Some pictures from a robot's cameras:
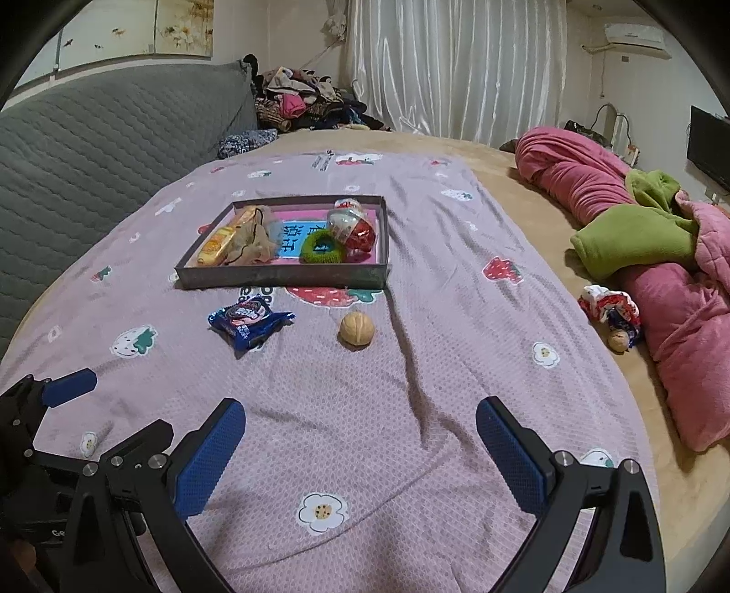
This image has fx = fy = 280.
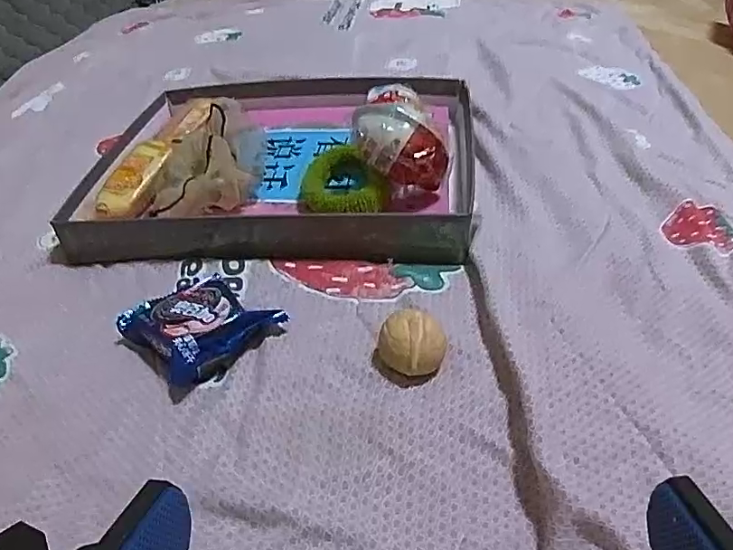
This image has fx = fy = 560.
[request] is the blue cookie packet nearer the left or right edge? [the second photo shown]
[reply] left
